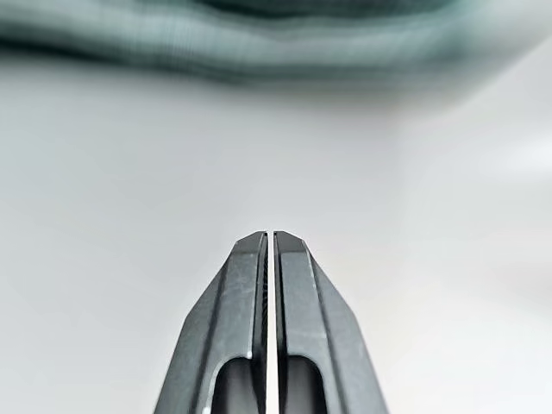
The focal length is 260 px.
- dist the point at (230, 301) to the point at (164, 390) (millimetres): 22
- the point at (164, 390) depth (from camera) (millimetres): 55
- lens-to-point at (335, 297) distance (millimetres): 67
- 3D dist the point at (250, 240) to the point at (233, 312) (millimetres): 26
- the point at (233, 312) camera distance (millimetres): 63
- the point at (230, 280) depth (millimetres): 69
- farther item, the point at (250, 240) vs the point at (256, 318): point at (250, 240)
